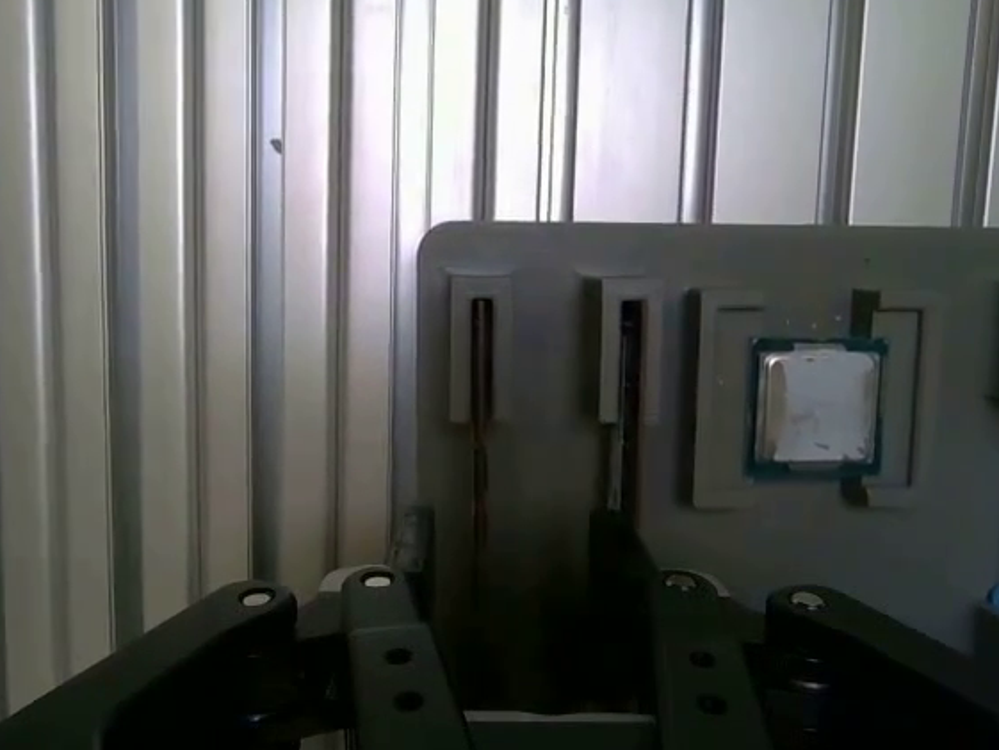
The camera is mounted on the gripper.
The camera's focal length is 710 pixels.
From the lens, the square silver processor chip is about seven inches away.
